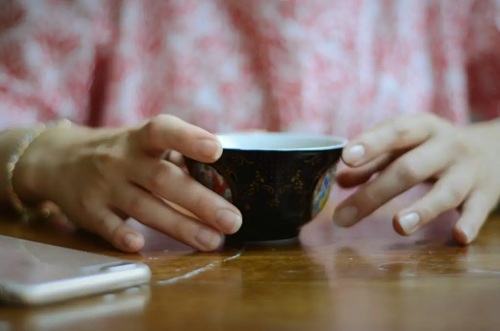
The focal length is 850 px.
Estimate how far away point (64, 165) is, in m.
0.516
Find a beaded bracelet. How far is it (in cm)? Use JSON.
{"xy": [14, 161], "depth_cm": 56.5}
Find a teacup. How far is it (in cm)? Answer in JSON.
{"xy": [273, 180], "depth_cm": 44.5}
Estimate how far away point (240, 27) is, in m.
0.744
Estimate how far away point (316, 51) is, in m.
0.742
